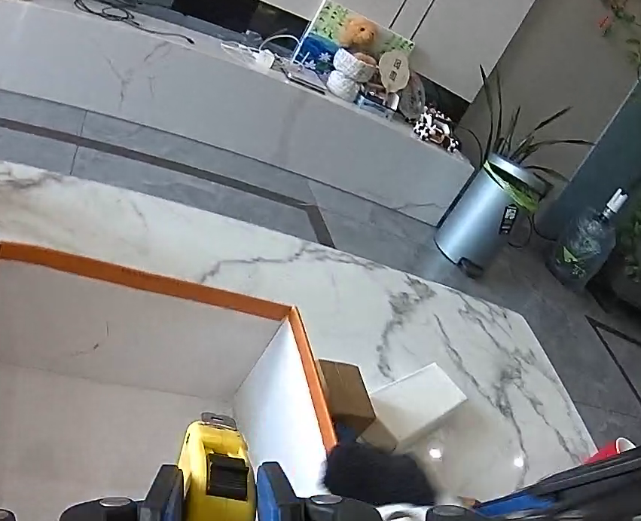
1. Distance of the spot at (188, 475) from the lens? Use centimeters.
That's 12.3 centimeters.
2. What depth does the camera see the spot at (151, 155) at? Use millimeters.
Close to 1574 millimeters.
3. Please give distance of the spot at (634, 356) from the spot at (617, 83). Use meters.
Estimated: 1.344 meters.
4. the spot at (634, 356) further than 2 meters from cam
Yes.
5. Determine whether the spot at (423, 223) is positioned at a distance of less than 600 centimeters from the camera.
Yes.
